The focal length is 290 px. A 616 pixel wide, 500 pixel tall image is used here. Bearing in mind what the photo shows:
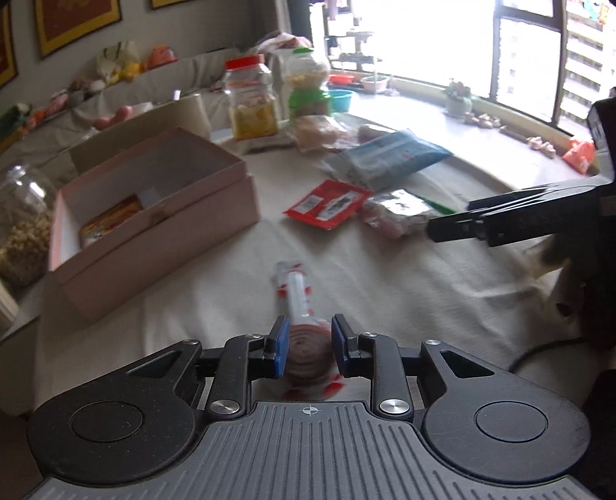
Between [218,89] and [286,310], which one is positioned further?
[218,89]

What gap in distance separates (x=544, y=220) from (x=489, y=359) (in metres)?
0.094

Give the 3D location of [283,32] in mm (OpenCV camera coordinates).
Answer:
(-161, -1412, 1432)

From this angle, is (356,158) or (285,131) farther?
(285,131)

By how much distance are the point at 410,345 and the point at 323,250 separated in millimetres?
109

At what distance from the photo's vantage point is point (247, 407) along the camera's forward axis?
6.1cm

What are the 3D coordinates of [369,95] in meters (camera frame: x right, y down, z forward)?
(0.670, -1.770, 2.814)

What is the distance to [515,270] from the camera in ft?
0.663

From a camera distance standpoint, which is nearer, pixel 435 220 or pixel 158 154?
pixel 435 220

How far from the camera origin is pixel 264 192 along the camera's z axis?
321 mm

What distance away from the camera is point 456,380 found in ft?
0.215

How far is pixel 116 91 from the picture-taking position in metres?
1.365

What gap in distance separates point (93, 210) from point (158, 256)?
19.6cm

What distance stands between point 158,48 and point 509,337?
2.325 meters

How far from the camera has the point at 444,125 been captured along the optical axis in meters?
2.013

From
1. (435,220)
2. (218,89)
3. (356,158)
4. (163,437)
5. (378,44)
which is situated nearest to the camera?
(163,437)

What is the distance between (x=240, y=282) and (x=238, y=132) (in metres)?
0.325

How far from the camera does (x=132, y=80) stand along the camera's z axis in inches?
54.76

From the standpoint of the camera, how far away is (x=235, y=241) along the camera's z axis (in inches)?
10.30

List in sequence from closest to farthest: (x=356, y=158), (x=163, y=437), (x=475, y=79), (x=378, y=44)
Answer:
(x=163, y=437) → (x=356, y=158) → (x=475, y=79) → (x=378, y=44)

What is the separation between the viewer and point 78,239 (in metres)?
0.270

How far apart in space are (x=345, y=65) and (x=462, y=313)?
395.1 cm

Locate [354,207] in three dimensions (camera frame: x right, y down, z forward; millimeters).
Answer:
(43, -44, 268)
